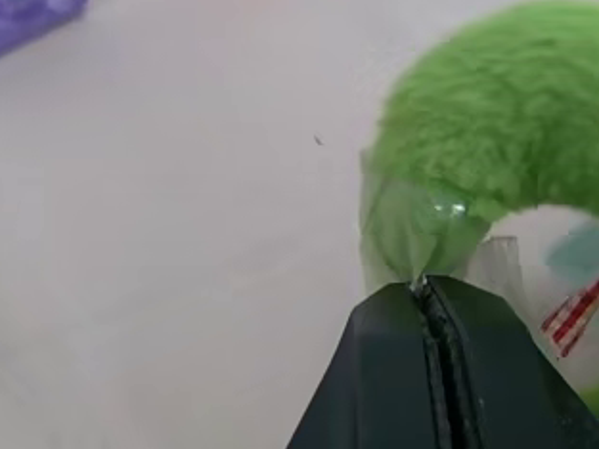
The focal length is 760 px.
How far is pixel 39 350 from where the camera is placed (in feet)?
0.859

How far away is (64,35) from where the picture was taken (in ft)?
1.482

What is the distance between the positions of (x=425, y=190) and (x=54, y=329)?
0.206 meters

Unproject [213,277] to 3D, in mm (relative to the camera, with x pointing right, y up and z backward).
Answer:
(-33, -21, -304)

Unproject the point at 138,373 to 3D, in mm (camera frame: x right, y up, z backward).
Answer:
(-54, -51, -260)

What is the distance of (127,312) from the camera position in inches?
11.12

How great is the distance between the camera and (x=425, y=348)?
80mm

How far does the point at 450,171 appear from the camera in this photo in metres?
0.095

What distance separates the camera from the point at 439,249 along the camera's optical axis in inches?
3.84

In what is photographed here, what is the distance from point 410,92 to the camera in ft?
0.327

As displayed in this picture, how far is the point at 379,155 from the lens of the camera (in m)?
0.103

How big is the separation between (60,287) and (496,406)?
0.246 meters

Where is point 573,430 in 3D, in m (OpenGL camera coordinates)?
(0.024, -0.018, -0.064)

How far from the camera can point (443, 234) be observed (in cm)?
9.7
